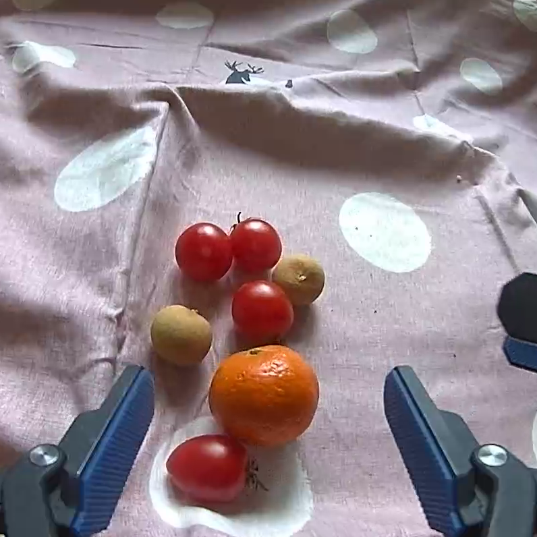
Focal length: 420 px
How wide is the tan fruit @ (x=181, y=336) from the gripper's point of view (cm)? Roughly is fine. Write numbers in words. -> Three centimetres
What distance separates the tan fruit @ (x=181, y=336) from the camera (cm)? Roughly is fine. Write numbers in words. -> Sixteen centimetres
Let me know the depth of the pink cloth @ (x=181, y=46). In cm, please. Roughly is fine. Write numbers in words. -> Thirty-six centimetres
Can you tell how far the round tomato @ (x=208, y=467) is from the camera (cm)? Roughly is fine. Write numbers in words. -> Thirteen centimetres
